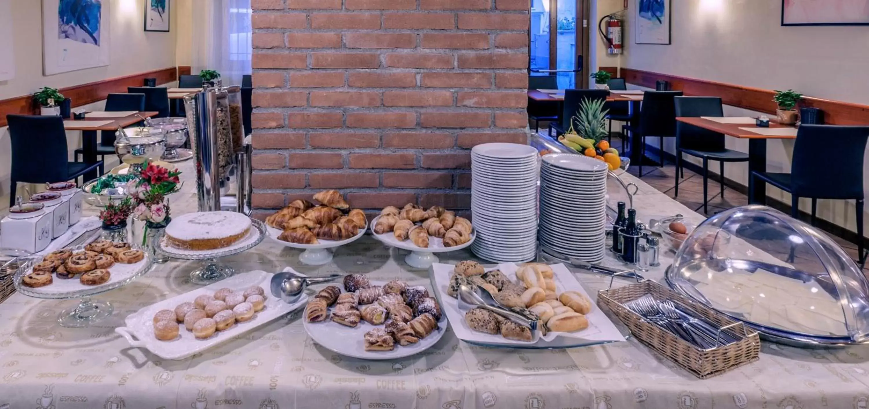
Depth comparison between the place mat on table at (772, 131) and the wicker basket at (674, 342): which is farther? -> place mat on table
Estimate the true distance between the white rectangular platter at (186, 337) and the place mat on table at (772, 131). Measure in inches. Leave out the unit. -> 171.4
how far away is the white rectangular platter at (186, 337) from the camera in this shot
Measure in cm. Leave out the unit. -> 159.7
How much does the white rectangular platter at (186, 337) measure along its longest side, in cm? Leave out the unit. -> 40.6
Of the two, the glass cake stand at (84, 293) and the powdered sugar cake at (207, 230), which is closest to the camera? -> glass cake stand
